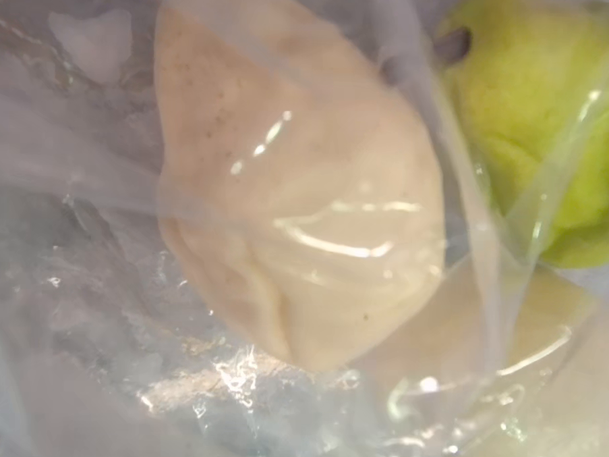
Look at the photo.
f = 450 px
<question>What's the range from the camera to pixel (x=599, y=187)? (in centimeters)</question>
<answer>12 centimeters</answer>
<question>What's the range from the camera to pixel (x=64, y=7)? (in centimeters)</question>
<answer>12 centimeters</answer>
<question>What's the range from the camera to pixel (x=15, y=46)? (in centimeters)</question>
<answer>11 centimeters</answer>
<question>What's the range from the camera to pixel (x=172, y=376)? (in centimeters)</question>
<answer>15 centimeters</answer>
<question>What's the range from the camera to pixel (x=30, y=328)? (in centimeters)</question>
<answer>13 centimeters</answer>
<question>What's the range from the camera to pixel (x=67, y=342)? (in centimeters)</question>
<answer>13 centimeters</answer>
